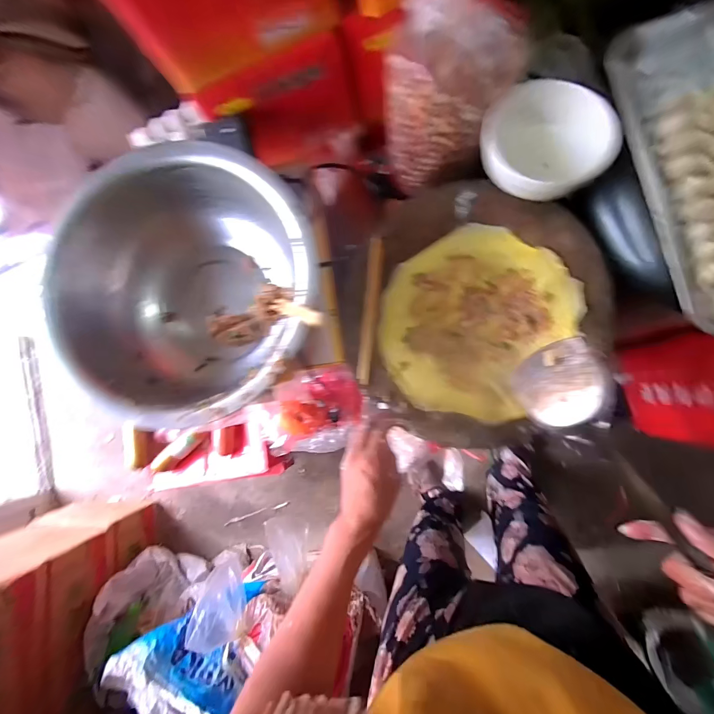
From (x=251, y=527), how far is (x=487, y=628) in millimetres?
1165

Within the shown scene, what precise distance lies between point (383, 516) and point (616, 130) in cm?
53.6

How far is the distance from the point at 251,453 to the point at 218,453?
2.95 inches

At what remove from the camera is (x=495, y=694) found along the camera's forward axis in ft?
0.819

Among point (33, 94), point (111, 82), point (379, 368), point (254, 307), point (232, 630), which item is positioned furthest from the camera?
point (111, 82)

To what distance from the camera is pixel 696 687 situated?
0.762 m

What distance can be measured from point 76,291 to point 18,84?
1.098 metres

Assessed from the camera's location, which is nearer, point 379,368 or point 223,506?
point 379,368

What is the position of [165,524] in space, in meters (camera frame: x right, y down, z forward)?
(-0.743, 0.652, 1.316)

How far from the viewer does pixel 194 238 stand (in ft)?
1.658

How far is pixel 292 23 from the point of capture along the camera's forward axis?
43.3cm

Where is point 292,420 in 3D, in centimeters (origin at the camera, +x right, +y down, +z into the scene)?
(-11.9, 11.7, 62.7)

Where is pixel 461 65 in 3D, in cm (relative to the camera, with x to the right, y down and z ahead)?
(12.2, -34.2, 39.7)

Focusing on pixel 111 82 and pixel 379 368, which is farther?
pixel 111 82

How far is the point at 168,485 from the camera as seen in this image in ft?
2.772

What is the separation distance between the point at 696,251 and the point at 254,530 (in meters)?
1.429

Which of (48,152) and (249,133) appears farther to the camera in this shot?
(48,152)

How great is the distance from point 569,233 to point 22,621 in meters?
1.451

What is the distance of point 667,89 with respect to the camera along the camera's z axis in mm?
423

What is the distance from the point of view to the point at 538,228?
0.477 metres

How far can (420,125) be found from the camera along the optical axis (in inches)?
18.19

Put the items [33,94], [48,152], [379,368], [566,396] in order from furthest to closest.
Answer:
1. [33,94]
2. [48,152]
3. [379,368]
4. [566,396]

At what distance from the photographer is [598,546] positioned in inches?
39.50
